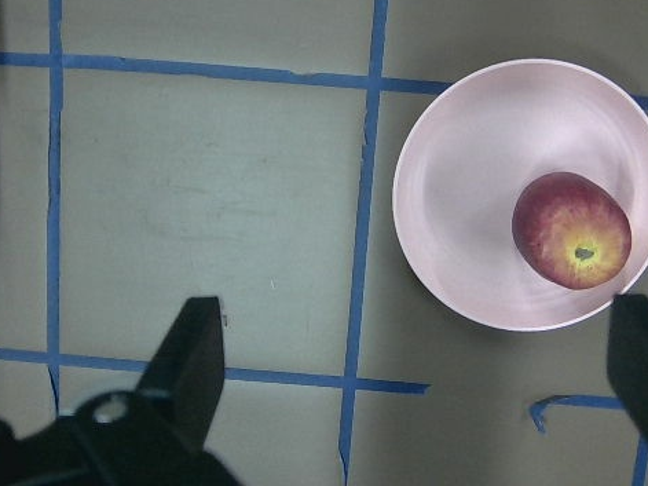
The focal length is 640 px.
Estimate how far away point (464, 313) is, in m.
0.433
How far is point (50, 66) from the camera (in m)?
0.435
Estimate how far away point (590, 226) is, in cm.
37.7
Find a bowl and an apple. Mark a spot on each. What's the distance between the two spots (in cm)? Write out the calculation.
Bowl: at (523, 120), depth ≈ 43.1 cm
Apple: at (571, 230), depth ≈ 37.8 cm
Offset across the image ≈ 6.9 cm
Depth offset = 43.1 - 37.8 = 5.3 cm
Total distance = √(offset across the image² + depth offset²) = √(6.9² + 5.3²) = 8.7 cm
